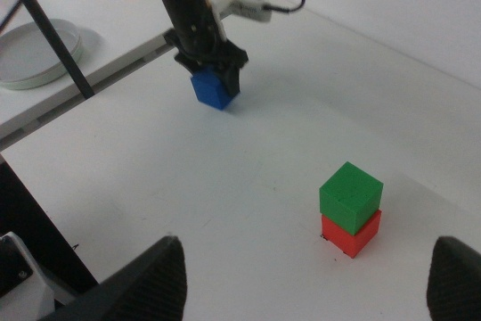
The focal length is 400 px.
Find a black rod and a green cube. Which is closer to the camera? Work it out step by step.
Black rod: pixel (48, 35), depth ~ 60.0 cm
Green cube: pixel (351, 191), depth ~ 41.9 cm
Depths: 41.9 < 60.0
Closer: green cube
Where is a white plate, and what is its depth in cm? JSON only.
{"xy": [32, 67], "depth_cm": 74.0}
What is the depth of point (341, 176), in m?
0.431
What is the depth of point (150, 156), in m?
0.611
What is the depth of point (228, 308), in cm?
46.4
